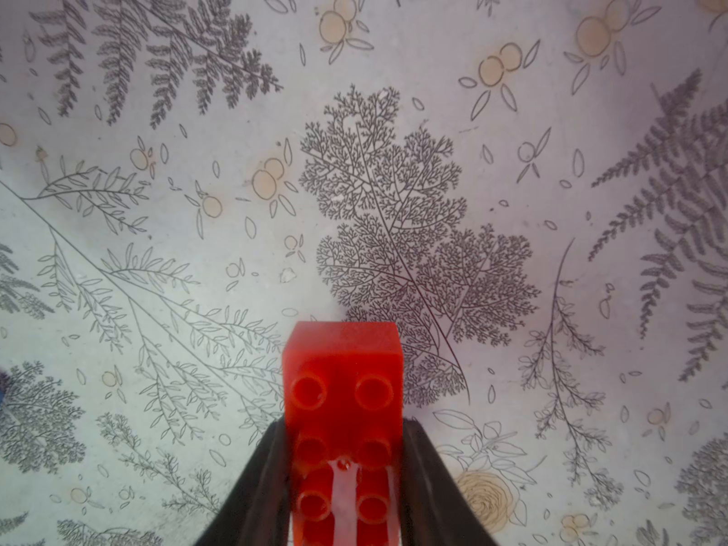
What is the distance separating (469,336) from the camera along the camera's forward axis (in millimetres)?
140

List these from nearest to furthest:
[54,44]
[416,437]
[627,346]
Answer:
[416,437]
[54,44]
[627,346]

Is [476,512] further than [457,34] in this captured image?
Yes

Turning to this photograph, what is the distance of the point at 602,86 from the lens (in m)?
0.12

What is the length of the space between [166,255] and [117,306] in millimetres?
34

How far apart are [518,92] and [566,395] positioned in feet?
0.41

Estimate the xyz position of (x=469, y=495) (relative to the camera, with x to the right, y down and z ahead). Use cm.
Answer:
(5.2, 10.4, 15.9)

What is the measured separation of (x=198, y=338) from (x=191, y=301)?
0.02 m

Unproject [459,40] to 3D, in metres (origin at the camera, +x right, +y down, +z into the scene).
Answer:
(0.034, -0.079, 0.113)

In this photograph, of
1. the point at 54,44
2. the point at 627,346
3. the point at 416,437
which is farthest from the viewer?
the point at 627,346

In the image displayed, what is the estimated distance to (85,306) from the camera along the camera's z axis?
131 millimetres

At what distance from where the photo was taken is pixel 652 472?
0.16m

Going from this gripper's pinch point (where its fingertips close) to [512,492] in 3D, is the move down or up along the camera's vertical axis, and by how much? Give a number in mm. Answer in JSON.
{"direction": "down", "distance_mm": 52}

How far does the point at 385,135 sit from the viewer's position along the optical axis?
0.392ft

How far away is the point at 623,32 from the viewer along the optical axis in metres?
0.12

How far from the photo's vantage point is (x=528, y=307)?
0.451 feet

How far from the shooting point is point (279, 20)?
0.11m

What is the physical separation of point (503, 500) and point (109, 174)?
9.05 inches

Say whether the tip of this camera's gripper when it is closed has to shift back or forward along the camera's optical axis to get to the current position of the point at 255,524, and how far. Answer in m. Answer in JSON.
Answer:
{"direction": "back", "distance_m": 0.037}

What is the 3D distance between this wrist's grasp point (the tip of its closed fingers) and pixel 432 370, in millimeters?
58

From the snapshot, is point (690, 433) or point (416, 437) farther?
point (690, 433)

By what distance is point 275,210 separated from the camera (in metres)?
0.12

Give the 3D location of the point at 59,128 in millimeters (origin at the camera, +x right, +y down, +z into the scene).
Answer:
(-123, -54, 114)

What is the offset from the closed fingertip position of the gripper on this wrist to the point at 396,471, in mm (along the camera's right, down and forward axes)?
(10, 0, -11)

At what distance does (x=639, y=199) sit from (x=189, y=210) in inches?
7.14

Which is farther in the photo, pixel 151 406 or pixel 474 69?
pixel 151 406

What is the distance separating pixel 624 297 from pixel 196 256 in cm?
18.3
